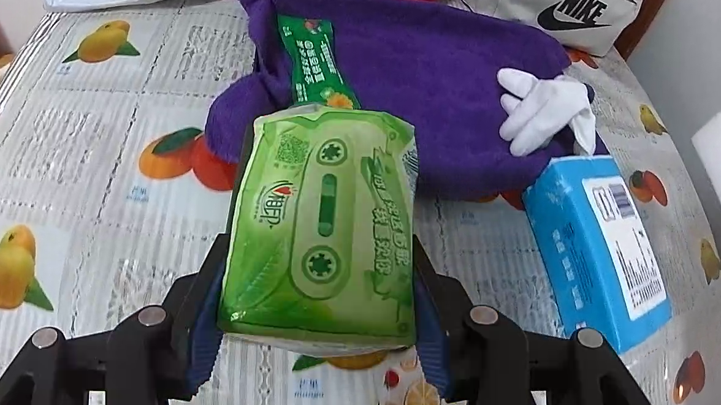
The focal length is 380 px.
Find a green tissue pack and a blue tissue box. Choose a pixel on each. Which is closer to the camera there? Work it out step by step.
Green tissue pack: at (317, 279), depth ≈ 9.2 cm
Blue tissue box: at (603, 271), depth ≈ 19.1 cm
Comparison: 9.2 < 19.1
Closer: green tissue pack
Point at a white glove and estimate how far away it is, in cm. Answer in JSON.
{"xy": [538, 108], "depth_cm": 27.2}
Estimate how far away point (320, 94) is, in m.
0.310
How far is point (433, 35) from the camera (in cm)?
39.7
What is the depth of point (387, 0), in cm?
37.7
